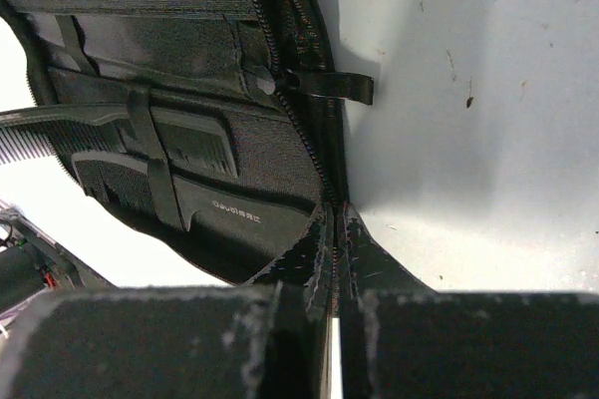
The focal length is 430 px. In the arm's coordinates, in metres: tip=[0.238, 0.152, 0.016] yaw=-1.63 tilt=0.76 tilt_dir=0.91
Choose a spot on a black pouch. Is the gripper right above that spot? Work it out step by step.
Black pouch: at (189, 89)
Where the gripper would land: (345, 204)
Gap right in the image ≈ -0.068 m
Gap up in the image ≈ 0.032 m
Image right, in the arm's axes = (cos(yaw), sin(yaw)) = (cos(-1.63), sin(-1.63)) = (-0.059, -0.998)
Image up, in the arm's axes = (-sin(yaw), cos(yaw)) = (0.998, -0.059)
Move = gap right × image right + gap up × image up = -0.068 × (-0.059, -0.998) + 0.032 × (0.998, -0.059) = (0.036, 0.066) m
Target = tip + move = (0.238, 0.152) + (0.036, 0.066) = (0.274, 0.218) m
Distance to move = √(0.036² + 0.066²) = 0.075 m
Lined up (within 0.02 m)? 0.075 ≥ 0.02, so no
